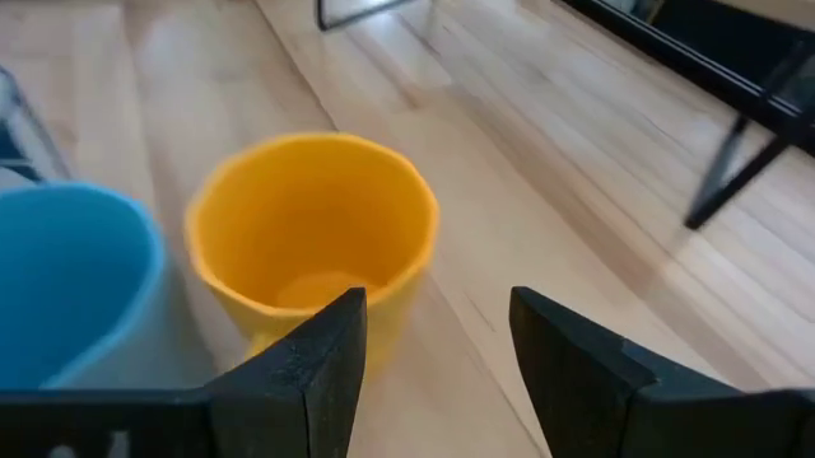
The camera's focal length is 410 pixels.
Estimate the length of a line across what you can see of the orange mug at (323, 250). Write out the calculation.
Real span ≈ 8.1 cm
Opposite edges: (185, 229), (427, 267)
Apparent span = sqrt((427 - 185)^2 + (267 - 229)^2) = 245 px
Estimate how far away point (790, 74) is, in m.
0.370
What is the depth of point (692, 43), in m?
0.448
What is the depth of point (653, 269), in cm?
27.0
